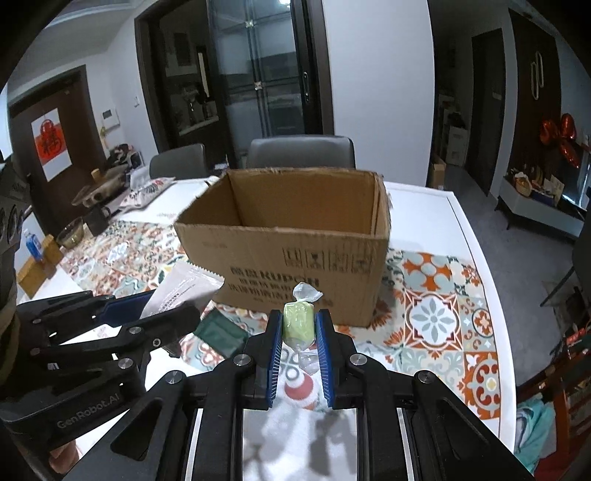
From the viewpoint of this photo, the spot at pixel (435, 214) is 460 mm away.
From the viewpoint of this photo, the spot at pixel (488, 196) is 1927 mm away.
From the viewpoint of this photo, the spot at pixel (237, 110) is 1372 mm away.
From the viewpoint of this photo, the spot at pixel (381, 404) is 54 mm away.
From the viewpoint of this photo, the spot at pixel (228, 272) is 260 mm away.
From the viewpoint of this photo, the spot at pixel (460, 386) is 191 mm away.
